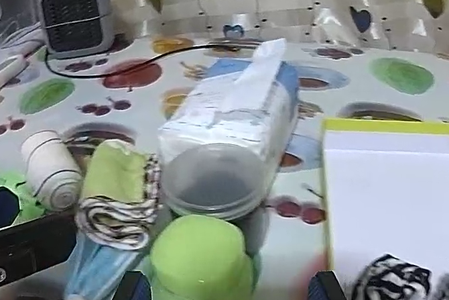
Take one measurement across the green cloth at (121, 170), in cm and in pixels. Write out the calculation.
Real span: about 4.2 cm
Edges: (87, 168), (144, 173)
Apparent span = sqrt((144 - 87)^2 + (173 - 168)^2) = 57 px
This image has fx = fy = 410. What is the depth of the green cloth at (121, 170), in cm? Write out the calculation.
Depth = focal length * real span / apparent span = 410 * 4.2 / 57 = 30.2 cm
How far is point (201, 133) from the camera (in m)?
0.308
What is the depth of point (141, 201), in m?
0.266
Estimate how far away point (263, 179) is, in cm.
26.6
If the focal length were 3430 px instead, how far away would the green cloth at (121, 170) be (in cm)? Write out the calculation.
Depth = focal length * real span / apparent span = 3430 * 4.2 / 57 = 252.7 cm
